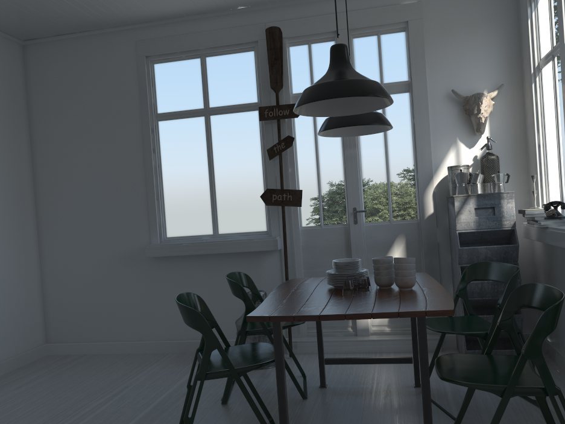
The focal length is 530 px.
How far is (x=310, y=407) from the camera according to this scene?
4.00 m

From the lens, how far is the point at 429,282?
146 inches

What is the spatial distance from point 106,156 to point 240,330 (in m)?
2.99

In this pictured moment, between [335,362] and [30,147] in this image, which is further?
[30,147]

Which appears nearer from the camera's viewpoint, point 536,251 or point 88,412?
point 88,412

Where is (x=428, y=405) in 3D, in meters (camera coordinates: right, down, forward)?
(0.75, 1.00, 2.74)

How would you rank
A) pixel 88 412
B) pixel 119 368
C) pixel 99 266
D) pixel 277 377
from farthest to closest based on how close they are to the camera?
pixel 99 266, pixel 119 368, pixel 88 412, pixel 277 377

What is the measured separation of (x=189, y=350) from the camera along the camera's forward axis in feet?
19.4

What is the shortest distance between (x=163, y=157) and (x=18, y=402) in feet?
9.29

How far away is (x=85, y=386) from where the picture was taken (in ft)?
16.1

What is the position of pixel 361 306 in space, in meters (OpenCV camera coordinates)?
(0.44, 0.53, 2.99)

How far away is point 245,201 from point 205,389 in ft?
6.82

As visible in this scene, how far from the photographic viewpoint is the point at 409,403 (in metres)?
3.93

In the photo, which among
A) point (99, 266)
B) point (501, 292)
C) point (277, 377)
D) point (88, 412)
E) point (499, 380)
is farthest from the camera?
point (99, 266)

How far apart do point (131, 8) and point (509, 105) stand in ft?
12.9

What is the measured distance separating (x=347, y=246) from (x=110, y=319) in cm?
283

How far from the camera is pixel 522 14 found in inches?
200

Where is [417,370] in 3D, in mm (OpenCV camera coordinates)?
(1084, 1273, 4266)

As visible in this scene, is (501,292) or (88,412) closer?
(88,412)

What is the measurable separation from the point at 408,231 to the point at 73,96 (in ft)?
13.3

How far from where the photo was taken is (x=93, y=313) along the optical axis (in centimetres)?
616

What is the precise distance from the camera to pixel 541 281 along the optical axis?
16.4ft

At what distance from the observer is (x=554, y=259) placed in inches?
179
